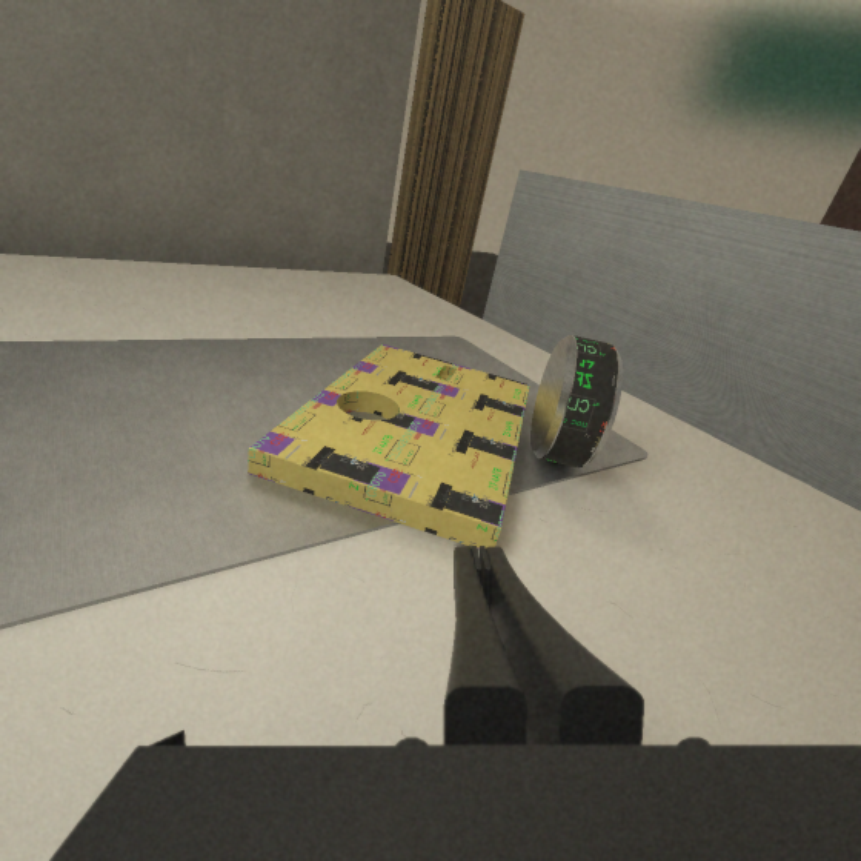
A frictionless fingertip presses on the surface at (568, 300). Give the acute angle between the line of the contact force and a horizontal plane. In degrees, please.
Approx. 0 degrees.
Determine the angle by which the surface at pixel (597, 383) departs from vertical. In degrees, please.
Approx. 40 degrees.
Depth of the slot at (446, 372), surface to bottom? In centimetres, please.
Approx. 0.8 centimetres.
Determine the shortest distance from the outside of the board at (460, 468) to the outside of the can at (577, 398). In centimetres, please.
Approx. 0.6 centimetres.
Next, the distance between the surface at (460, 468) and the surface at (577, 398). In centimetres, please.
Approx. 8.0 centimetres.
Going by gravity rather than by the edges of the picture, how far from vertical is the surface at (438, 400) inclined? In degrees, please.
Approx. 90 degrees.
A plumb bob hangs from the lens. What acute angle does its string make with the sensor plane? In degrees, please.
Approx. 28 degrees.
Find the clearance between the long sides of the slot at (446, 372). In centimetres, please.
Approx. 1.2 centimetres.
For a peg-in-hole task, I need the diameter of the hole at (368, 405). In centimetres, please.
Approx. 4.2 centimetres.
